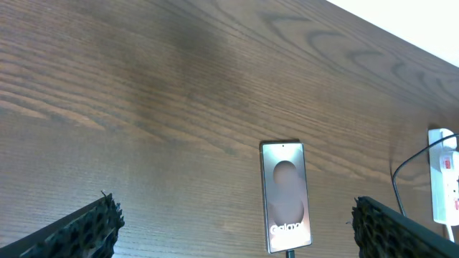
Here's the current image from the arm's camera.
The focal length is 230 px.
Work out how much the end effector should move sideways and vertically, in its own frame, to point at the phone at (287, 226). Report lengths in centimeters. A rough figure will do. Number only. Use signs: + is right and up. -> (9, -21)
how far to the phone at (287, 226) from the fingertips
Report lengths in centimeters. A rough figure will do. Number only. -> 29
